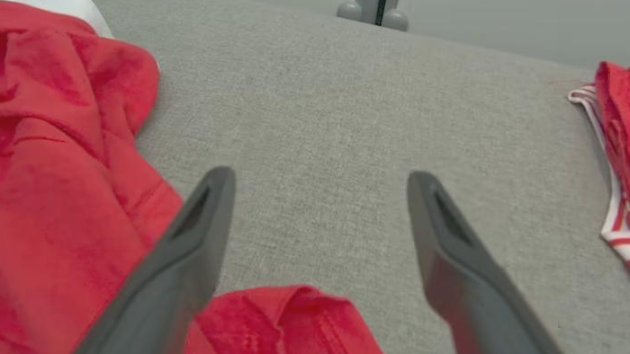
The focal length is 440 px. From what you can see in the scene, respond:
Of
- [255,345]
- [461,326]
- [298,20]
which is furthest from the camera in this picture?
[298,20]

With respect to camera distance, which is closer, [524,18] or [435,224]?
[435,224]

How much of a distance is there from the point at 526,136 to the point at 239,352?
8.64 inches

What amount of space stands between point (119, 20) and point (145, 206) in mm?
217

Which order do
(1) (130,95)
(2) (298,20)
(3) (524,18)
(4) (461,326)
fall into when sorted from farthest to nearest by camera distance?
(3) (524,18)
(2) (298,20)
(1) (130,95)
(4) (461,326)

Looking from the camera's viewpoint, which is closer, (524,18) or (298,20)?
(298,20)

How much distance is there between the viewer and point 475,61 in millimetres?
357

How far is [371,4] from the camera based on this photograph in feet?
2.158

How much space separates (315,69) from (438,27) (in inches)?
16.21

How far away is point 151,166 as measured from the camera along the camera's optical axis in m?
0.236

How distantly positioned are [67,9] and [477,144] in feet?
0.843

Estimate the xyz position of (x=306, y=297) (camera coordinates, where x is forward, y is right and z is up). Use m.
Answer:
(0.172, -0.003, -0.046)

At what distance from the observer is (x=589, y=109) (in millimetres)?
301

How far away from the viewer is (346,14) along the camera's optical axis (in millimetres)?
668

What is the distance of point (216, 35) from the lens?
1.115 feet

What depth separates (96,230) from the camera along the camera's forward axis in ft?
0.546

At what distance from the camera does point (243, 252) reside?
0.675 feet

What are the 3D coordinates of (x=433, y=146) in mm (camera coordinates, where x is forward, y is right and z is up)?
(264, 71, 19)

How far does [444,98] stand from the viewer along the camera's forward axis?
0.991ft

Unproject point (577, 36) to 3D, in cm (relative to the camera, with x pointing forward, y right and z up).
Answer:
(59.7, 36.7, 19.7)

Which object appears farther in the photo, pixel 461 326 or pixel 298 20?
pixel 298 20

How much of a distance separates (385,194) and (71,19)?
0.665ft
